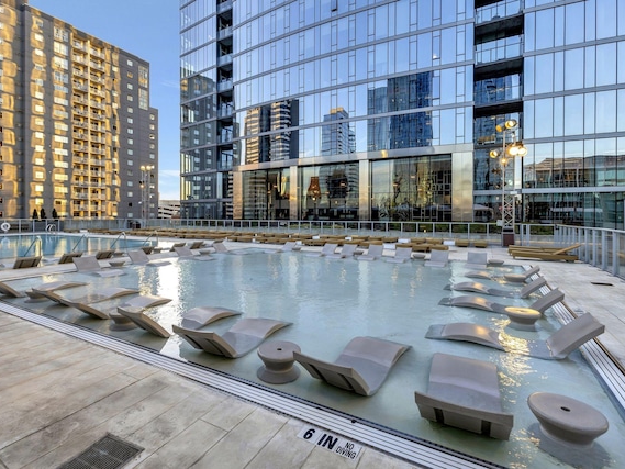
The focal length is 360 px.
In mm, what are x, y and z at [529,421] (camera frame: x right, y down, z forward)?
(2027, 1744, 3400)

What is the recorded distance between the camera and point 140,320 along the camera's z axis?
210 inches

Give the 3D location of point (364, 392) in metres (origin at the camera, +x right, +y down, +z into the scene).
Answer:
(0.54, 1.67, 3.78)

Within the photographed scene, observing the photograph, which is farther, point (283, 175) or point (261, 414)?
point (283, 175)

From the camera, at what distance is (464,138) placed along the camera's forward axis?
2955 centimetres

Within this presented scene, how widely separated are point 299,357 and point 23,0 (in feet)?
262

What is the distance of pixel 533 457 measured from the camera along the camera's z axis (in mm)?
2863

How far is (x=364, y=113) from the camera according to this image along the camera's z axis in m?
32.9

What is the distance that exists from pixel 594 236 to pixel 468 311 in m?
9.00

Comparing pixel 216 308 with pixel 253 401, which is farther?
pixel 216 308

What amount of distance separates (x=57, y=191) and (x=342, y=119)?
51.1m

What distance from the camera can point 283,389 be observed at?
388cm

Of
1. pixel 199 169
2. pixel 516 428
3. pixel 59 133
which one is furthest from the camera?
pixel 59 133

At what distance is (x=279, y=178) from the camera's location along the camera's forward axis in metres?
38.1

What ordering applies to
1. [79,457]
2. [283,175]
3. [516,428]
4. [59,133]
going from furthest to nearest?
1. [59,133]
2. [283,175]
3. [516,428]
4. [79,457]

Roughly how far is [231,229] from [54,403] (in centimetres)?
2575

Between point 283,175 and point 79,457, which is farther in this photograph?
point 283,175

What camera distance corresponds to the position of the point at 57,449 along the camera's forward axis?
2745mm

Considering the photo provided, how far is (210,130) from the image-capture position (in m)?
47.1

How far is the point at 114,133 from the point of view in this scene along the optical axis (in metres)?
68.5

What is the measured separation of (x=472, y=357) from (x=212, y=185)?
4569cm

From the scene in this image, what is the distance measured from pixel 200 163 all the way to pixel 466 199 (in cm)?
3394

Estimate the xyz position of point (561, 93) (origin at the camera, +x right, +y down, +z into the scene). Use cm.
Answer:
(1980, -1119, 2904)
